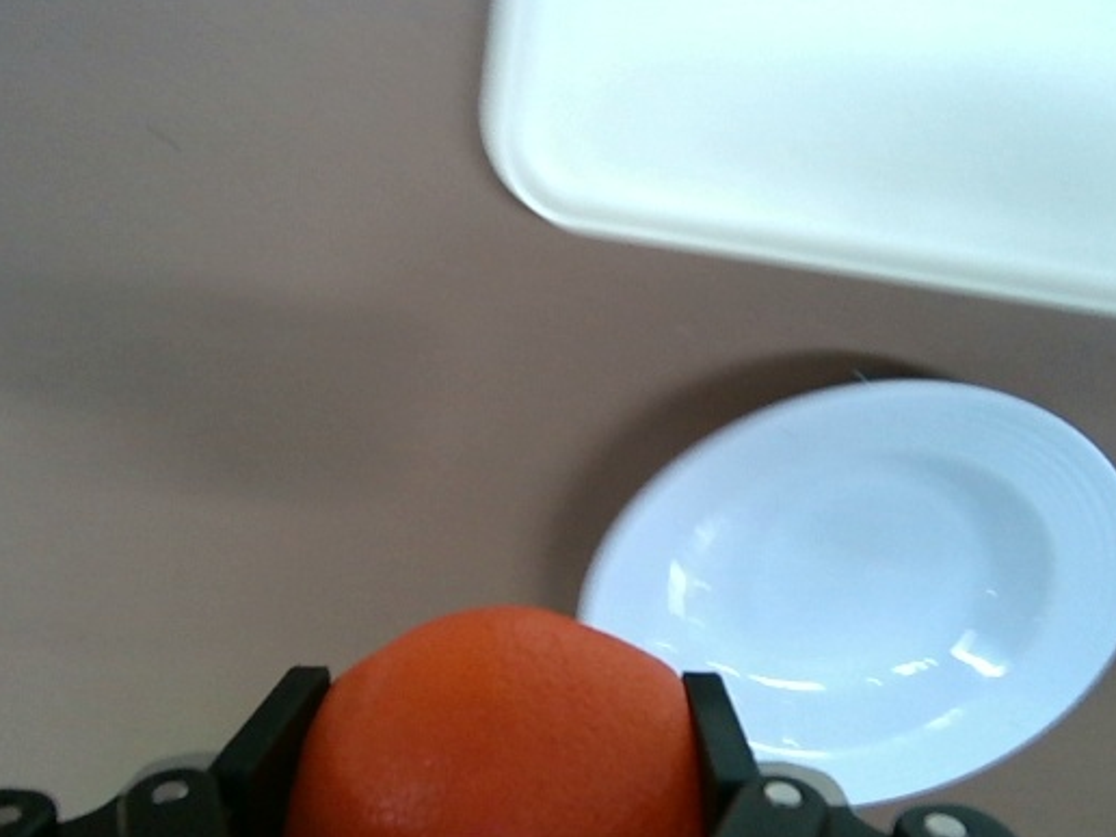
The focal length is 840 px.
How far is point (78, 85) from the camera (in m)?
0.263
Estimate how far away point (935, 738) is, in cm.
37.4
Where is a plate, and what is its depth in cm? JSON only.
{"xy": [902, 561], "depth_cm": 34.4}
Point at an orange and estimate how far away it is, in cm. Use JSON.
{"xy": [498, 777], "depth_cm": 11.0}
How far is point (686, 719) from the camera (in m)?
0.132
